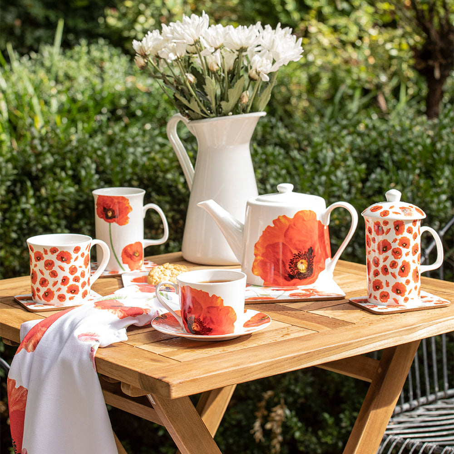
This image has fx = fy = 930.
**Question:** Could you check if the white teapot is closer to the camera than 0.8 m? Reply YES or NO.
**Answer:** NO

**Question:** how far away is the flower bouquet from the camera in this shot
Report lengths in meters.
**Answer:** 1.33

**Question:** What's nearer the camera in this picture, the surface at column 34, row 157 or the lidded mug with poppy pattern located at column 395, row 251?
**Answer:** lidded mug with poppy pattern located at column 395, row 251

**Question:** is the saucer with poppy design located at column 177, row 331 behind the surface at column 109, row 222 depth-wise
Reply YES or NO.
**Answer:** NO

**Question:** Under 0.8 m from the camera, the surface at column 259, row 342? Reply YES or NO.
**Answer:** NO

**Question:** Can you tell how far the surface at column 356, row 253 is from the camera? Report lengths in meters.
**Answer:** 1.78

